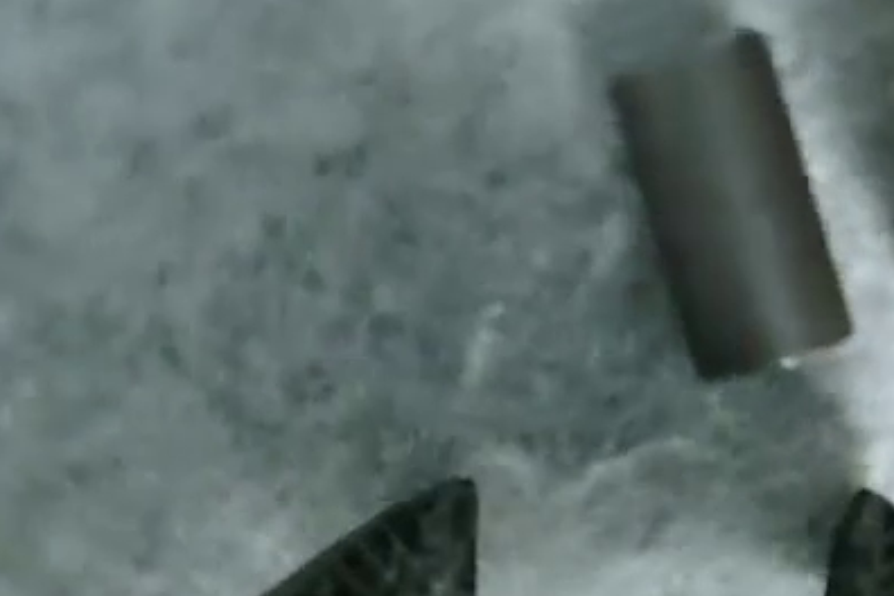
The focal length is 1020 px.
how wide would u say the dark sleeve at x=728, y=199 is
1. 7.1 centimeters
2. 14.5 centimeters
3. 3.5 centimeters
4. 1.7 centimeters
4.

